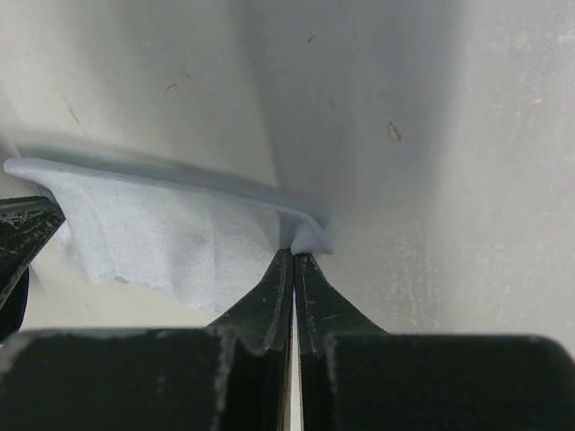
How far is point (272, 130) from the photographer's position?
4.92 inches

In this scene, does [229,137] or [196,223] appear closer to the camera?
[229,137]

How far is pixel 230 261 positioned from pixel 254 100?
0.227ft

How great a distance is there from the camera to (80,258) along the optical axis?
0.635ft

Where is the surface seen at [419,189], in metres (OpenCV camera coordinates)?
(0.039, -0.008, 0.120)

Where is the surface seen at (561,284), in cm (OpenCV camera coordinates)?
(8.4, 2.1, 12.2)

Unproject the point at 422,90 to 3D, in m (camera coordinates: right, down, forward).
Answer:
(0.035, -0.032, 0.104)

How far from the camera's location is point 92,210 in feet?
0.568

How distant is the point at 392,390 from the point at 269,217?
4.47 inches

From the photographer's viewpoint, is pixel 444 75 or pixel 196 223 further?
pixel 196 223

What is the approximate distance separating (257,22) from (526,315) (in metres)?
0.125

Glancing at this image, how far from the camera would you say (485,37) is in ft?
0.302

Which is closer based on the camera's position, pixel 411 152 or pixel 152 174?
pixel 411 152

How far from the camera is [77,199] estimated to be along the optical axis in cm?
17.0

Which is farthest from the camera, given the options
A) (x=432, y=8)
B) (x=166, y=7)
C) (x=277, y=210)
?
(x=277, y=210)

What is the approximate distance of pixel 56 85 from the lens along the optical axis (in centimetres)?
14.3

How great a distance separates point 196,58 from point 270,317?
0.079 metres

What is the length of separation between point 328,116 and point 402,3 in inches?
1.35

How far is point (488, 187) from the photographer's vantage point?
0.113 meters

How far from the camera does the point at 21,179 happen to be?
0.180m

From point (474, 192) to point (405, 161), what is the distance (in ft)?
0.070

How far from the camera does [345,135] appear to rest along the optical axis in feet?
0.387

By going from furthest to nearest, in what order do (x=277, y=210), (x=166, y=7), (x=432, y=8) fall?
1. (x=277, y=210)
2. (x=166, y=7)
3. (x=432, y=8)
